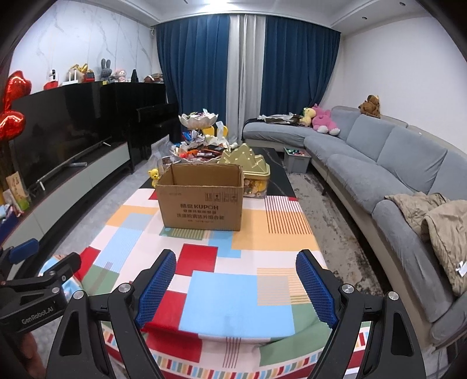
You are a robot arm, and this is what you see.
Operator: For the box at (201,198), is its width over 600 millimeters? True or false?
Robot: false
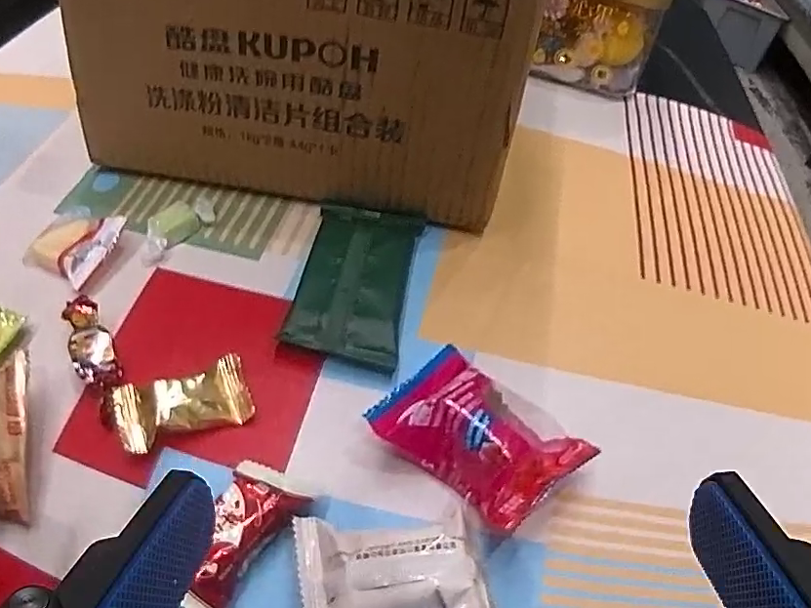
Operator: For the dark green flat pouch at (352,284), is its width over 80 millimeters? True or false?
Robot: false
